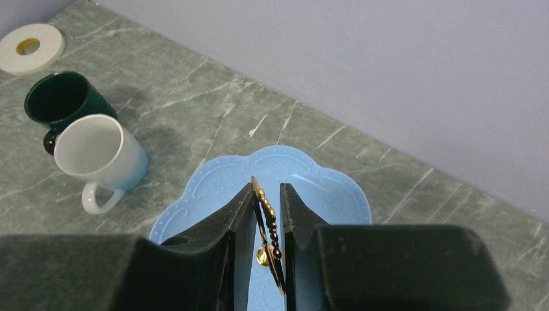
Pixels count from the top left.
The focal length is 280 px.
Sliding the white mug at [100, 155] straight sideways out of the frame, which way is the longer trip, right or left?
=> Right
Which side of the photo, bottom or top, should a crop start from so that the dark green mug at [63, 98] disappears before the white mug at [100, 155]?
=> Top
